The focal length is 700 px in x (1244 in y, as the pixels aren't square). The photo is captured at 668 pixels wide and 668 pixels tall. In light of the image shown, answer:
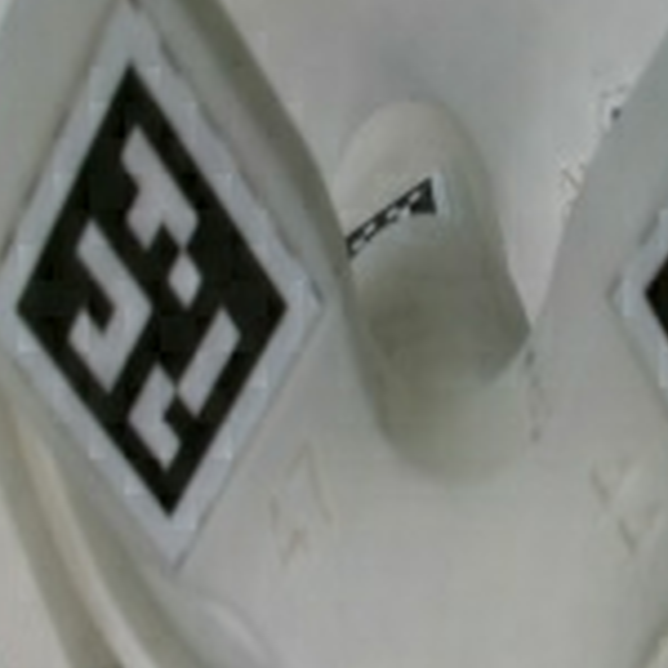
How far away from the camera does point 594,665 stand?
8.1 cm

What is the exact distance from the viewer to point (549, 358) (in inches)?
2.99

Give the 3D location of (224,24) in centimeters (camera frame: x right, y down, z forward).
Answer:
(-1.2, -1.9, 7.7)

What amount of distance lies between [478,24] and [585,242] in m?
0.109

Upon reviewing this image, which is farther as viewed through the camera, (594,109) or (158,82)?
(594,109)

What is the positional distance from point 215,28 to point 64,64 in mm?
15

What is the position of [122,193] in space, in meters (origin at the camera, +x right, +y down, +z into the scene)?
(-0.021, -0.008, 0.073)

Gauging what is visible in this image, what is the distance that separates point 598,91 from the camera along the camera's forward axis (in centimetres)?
17.8

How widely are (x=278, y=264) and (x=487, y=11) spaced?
0.386ft

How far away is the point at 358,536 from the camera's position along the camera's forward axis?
3.08 inches

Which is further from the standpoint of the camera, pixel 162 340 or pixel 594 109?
pixel 594 109

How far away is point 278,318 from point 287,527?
14mm

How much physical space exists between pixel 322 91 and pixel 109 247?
11.1 centimetres

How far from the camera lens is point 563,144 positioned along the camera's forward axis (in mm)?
181

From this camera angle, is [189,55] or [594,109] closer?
[189,55]

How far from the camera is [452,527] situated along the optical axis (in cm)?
7.8

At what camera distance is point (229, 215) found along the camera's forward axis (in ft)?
0.239

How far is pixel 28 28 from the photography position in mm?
70

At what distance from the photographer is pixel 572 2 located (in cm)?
17.4

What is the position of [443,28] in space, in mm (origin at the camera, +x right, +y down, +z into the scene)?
(27, -43, 176)
